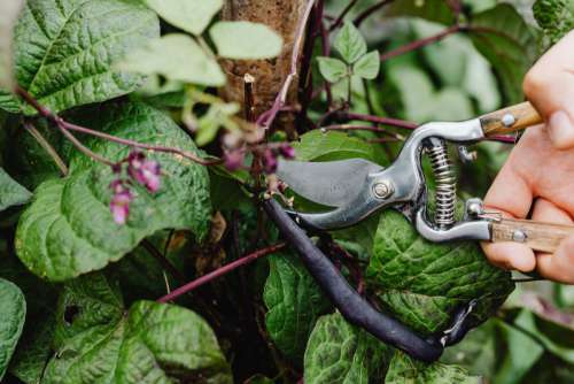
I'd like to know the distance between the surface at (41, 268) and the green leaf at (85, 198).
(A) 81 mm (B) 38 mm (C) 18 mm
(B) 38 mm
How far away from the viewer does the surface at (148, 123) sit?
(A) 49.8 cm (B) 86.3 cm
(A) 49.8 cm
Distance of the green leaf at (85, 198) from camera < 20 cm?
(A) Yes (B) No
(B) No
